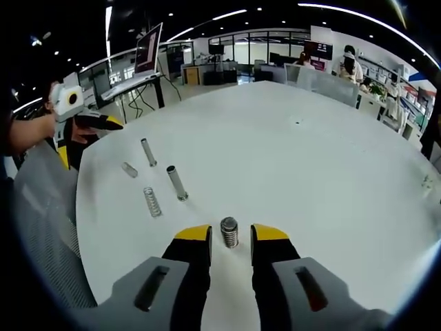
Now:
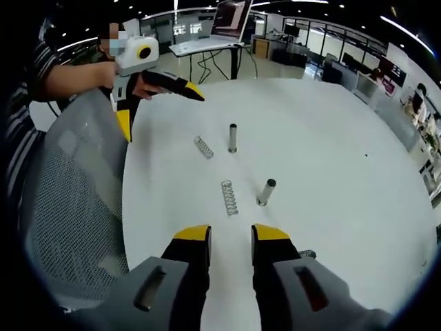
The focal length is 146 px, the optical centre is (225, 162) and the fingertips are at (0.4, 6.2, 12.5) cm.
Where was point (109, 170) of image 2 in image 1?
[65, 215]
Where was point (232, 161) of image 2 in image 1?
[153, 173]
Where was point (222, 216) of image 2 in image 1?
[150, 220]
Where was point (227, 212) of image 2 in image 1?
[152, 215]
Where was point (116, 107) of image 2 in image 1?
[58, 147]
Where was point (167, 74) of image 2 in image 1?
[92, 114]
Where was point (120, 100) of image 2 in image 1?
[59, 140]
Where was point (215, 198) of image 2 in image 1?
[142, 207]
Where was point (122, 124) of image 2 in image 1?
[63, 158]
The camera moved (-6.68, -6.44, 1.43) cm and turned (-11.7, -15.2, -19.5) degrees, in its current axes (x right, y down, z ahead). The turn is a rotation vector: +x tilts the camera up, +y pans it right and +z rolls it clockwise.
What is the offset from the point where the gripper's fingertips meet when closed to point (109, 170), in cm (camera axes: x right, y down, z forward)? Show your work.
Match in image 1: (65, 215)
Lens distortion: too large to triangulate
Estimated depth ≈ 22.9 cm
Right of the camera ≈ -23.8 cm
Down from the camera ≈ 1.6 cm
From the fingertips = (right, down, depth) − fingertips = (-23.8, 1.6, 22.9) − (0.4, 6.2, 12.5) = (-24.2, -4.6, 10.4) cm
Would the fingertips close on that exact spot? no
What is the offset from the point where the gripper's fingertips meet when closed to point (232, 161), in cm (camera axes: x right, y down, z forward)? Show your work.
Match in image 1: (153, 173)
Lens distortion: small
Corrected for the turn = (153, 173) rotated by (11.7, 15.2, 19.5) degrees = (200, 127)
Parallax in y = 127 − 161 = -34 px
Pixels from centre = 127 − 162 = -35 px
Depth = (focal length × move down − pixels from centre × move ahead) ÷ parallax = (146 × (-6.44) − (-35) × 1.43) ÷ (-34) = (-940.24 − (-50.05)) ÷ (-34) = -890.19 ÷ (-34) = 26.2 cm
Right of the camera = (x − centre x) × depth ÷ focal length = (232 − 225) × 26.2 ÷ 146 = 1.3 cm
Down from the camera = (y − centre y) × depth ÷ focal length = (161 − 162) × 26.2 ÷ 146 = -0.2 cm
From the fingertips = (right, down, depth) − fingertips = (1.3, -0.2, 26.2) − (0.4, 6.2, 12.5) = (0.9, -6.4, 13.7) cm
Would the fingertips close on that exact spot? no
